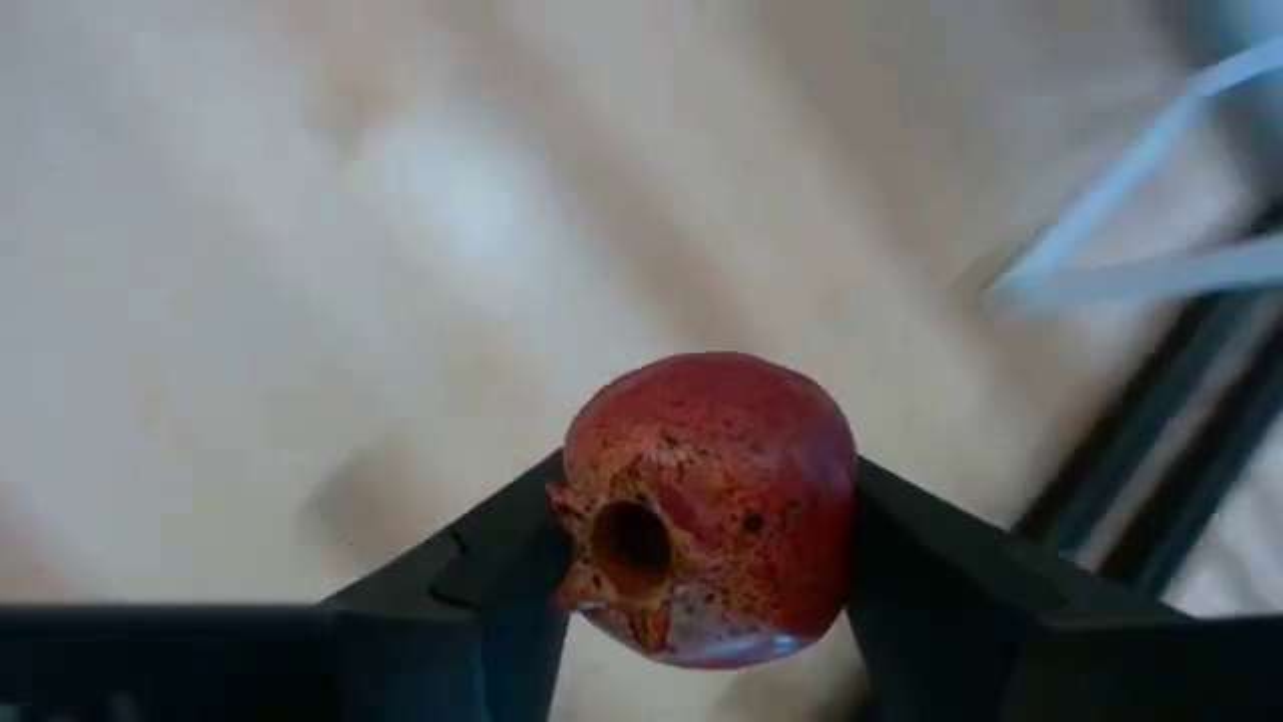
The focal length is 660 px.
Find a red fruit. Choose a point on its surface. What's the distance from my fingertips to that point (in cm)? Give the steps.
Where the fingertips would meet: pixel (706, 477), depth: about 10.9 cm
Red fruit: pixel (700, 500), depth: about 7.8 cm
Ahead = object depth - fingertip depth = 7.8 - 10.9 = -3.1 cm
Right of the fingertips: about -0.4 cm
Down from the fingertips: about -0.3 cm
Straight-line distance = sqrt(ahead^2 + right^2 + down^2) = sqrt((-3.1)^2 + (-0.4)^2 + (-0.3)^2) = 3.1 cm
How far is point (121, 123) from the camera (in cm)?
18.7
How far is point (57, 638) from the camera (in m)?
0.04
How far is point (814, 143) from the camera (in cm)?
26.7
